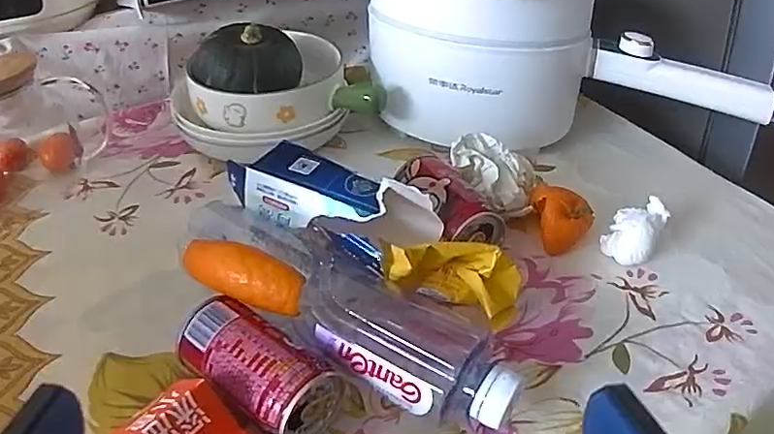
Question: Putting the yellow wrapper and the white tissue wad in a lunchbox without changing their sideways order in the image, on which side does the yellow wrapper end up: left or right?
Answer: left

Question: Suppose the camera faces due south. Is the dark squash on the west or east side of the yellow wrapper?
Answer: east

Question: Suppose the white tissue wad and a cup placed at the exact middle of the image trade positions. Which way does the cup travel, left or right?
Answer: right

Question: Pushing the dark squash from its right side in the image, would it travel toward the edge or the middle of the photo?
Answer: the edge

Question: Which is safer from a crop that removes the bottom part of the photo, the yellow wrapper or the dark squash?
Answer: the dark squash

